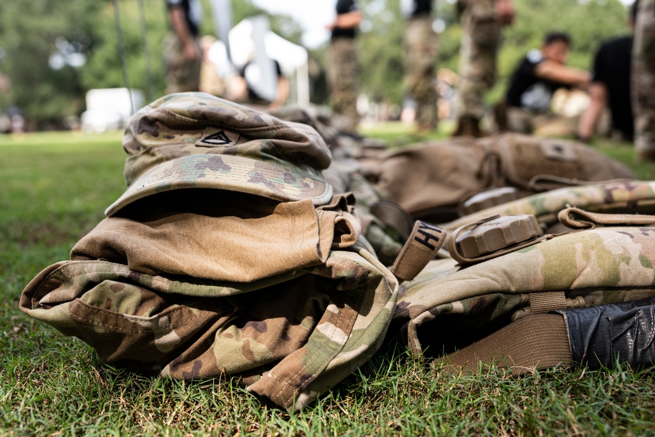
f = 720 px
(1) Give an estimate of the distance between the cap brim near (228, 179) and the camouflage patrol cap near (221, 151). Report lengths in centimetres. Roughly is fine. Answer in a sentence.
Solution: Measured point to point, the cap brim near (228, 179) and the camouflage patrol cap near (221, 151) are 6 centimetres apart.
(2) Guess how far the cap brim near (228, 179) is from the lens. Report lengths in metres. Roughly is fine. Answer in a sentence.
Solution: From the viewpoint of this photo, the cap brim near (228, 179) is 0.62 metres away.
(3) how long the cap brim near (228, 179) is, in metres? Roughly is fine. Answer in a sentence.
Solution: The span of the cap brim near (228, 179) along its longest direction is 0.20 metres.
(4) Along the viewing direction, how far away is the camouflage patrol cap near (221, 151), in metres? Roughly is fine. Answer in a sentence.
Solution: Measured from the camera, the camouflage patrol cap near (221, 151) is 0.67 metres away.
